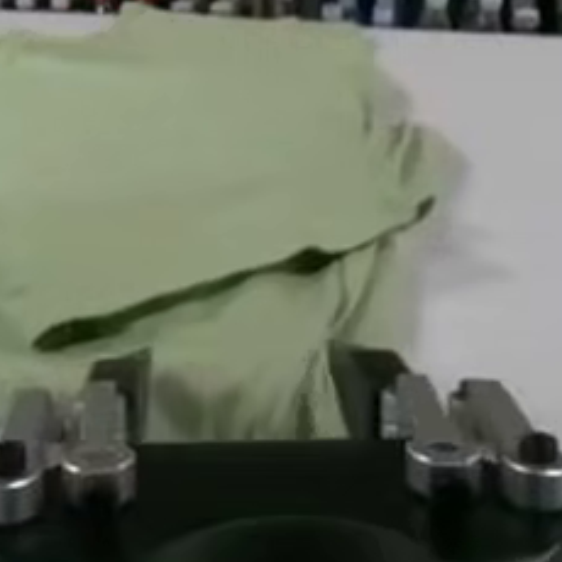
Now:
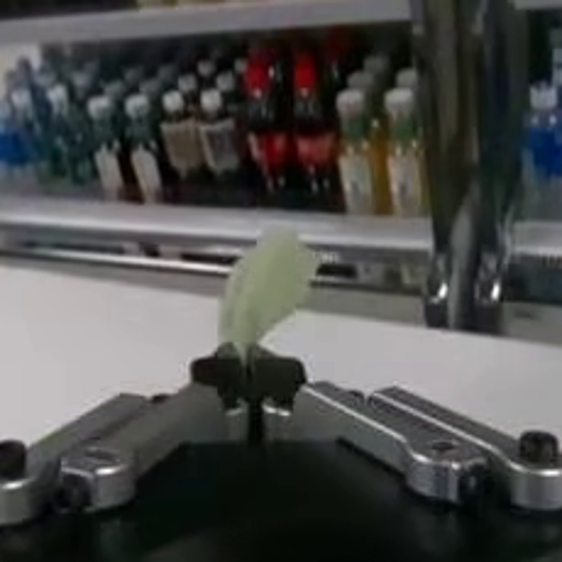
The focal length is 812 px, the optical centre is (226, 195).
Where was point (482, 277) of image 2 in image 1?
hidden
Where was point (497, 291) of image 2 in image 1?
hidden
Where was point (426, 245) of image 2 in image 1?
hidden
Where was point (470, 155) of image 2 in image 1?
hidden
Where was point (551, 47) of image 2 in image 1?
out of view
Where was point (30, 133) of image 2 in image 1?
out of view
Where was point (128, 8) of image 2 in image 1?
out of view
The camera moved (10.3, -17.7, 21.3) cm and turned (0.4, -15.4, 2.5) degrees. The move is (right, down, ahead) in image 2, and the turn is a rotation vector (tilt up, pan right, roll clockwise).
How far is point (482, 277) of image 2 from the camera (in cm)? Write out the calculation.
Match in image 1: hidden, so can't triangulate
Depth by eye: about 103.8 cm
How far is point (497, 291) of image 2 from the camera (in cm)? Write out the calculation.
Match in image 1: hidden, so can't triangulate
Depth by eye: about 101.9 cm
